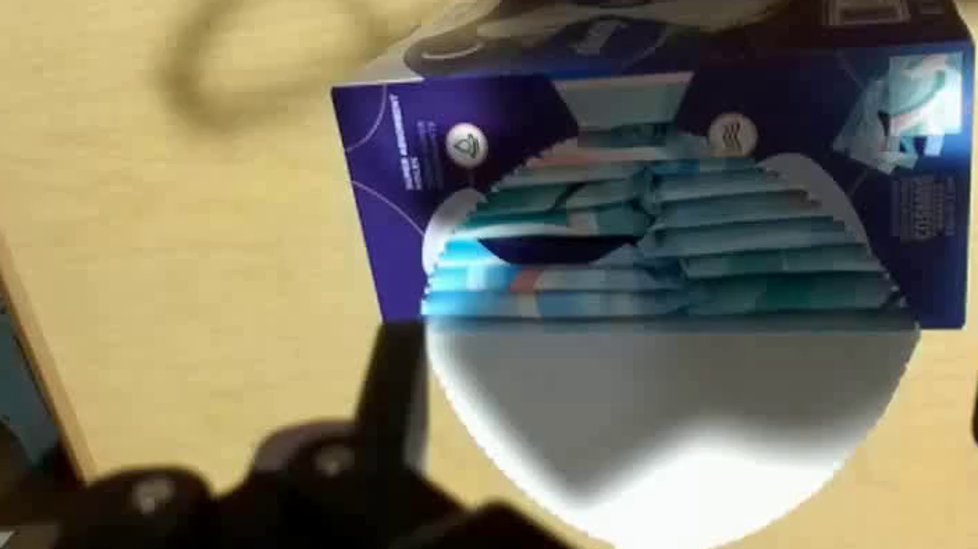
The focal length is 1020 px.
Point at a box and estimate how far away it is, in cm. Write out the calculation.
Pixel: (650, 150)
Edges: (342, 140), (971, 140)
Size in pixels = 971 - 342 = 629 px
True size ~ 20.0 cm
Depth = focal length * true size / size in pixels = 1020 * 20.0 / 629 = 32.4 cm
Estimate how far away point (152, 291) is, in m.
0.60
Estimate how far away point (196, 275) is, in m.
0.59
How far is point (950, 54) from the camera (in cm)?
28.7
